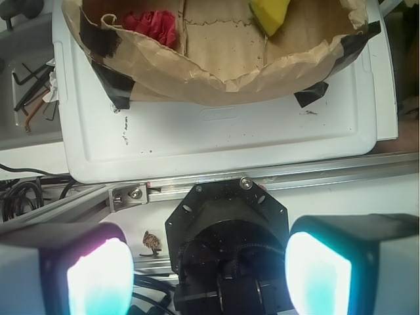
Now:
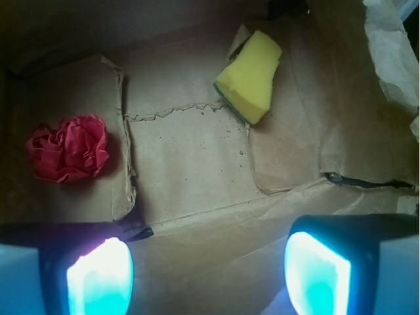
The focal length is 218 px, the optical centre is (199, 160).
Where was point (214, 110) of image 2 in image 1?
[245, 25]
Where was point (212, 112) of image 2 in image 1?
[243, 26]
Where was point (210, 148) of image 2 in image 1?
[238, 50]
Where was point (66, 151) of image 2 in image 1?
[151, 28]
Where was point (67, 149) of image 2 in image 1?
[152, 27]
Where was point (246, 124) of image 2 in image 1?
[265, 37]
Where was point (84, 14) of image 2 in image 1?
out of view
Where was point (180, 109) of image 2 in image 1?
[222, 21]
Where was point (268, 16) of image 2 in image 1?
out of view
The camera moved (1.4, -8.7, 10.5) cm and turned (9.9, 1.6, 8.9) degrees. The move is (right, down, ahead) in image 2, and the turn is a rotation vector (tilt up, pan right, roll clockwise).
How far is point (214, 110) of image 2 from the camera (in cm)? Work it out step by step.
Match in image 1: (245, 25)
Lens distortion: too large to triangulate
Depth ~ 19.5 cm
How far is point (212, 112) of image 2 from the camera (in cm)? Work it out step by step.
Match in image 1: (243, 26)
Lens distortion: too large to triangulate
Depth ~ 19.5 cm
